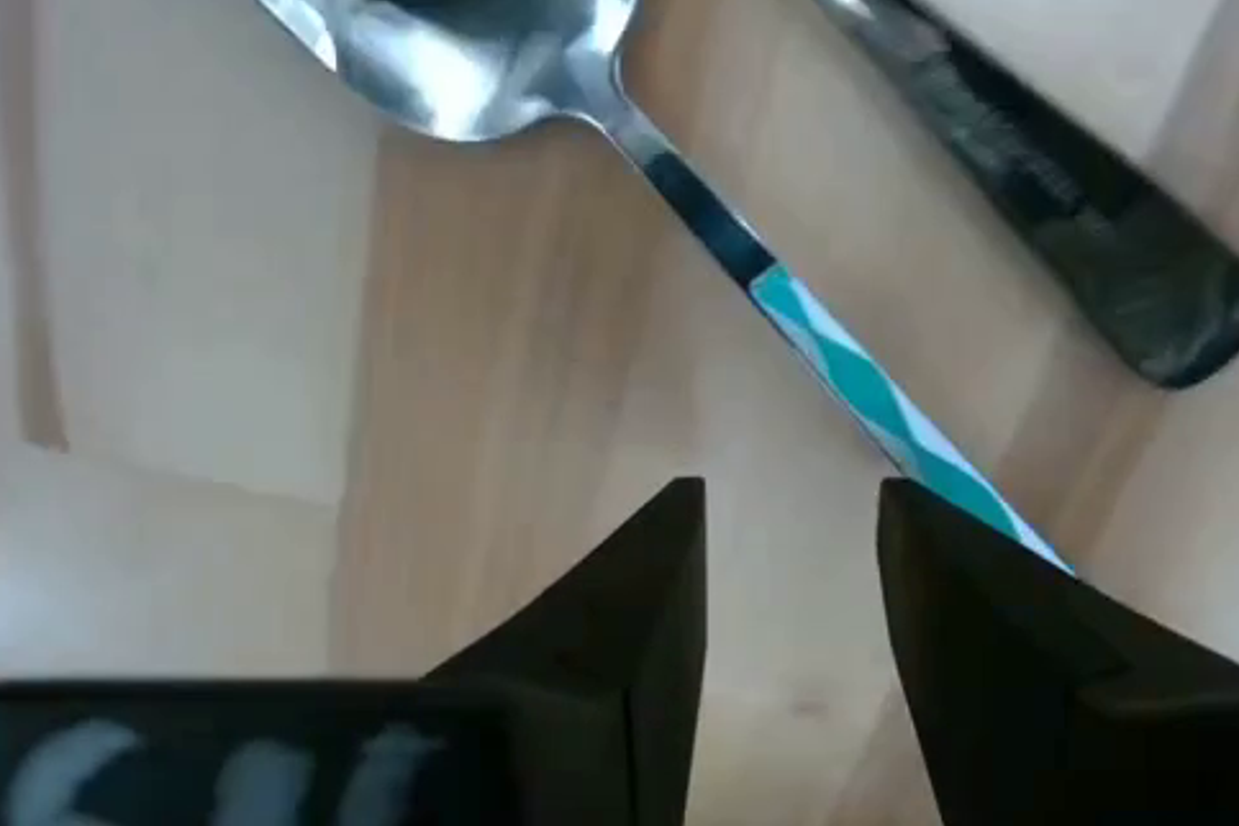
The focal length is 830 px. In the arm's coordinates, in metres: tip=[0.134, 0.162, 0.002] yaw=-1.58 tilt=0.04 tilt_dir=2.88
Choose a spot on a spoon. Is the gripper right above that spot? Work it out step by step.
Spoon: pixel (457, 6)
Spot straight below the gripper: (793, 492)
Gap right in the picture ≈ -0.036 m
Gap up in the picture ≈ 0.062 m
Picture right, in the arm's axes = (cos(yaw), sin(yaw)) = (cos(-1.58), sin(-1.58)) = (-0.009, -1.000)
Picture up, in the arm's axes = (-sin(yaw), cos(yaw)) = (1.000, -0.009)
Move = gap right * picture right + gap up * picture up = -0.036 * (-0.009, -1.000) + 0.062 * (1.000, -0.009) = (0.062, 0.035) m
New position = tip + move = (0.134, 0.162) + (0.062, 0.035) = (0.196, 0.197) m
Length of the move = sqrt(0.062^2 + 0.035^2) = 0.071 m
Lined up (within 0.02 m)? 0.071 >= 0.02, so no
